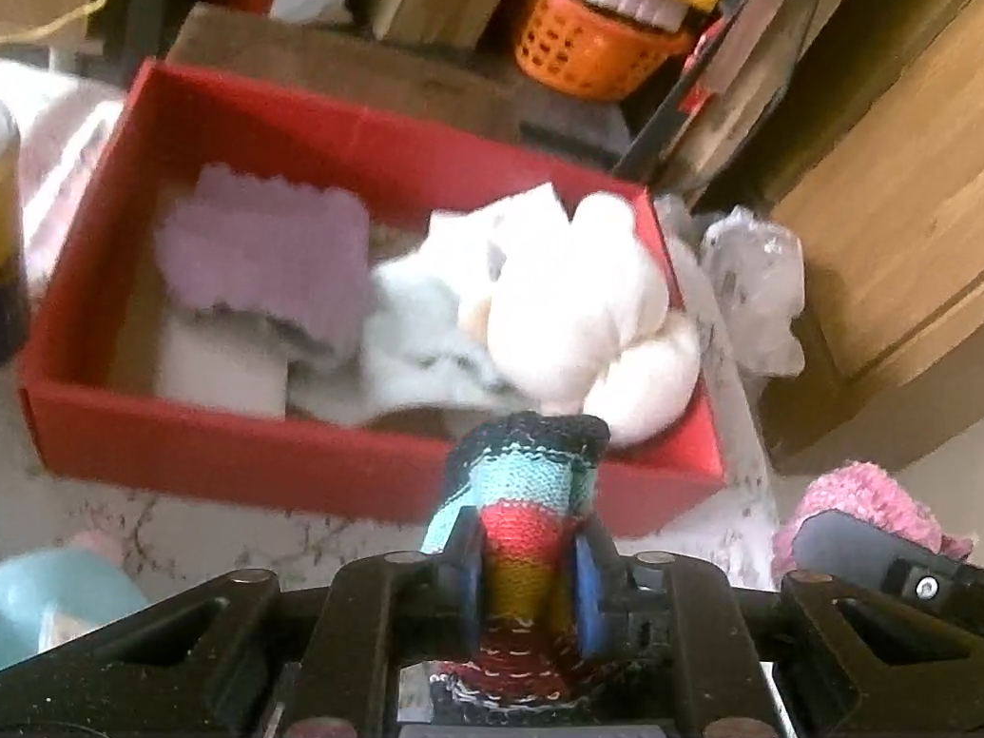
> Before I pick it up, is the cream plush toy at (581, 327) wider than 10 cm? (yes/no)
no
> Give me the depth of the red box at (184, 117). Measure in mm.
approx. 311 mm
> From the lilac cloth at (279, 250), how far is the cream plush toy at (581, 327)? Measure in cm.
approx. 14.4 cm
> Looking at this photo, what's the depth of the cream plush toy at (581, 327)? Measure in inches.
approx. 11.3 in
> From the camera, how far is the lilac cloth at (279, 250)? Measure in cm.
approx. 31.3 cm
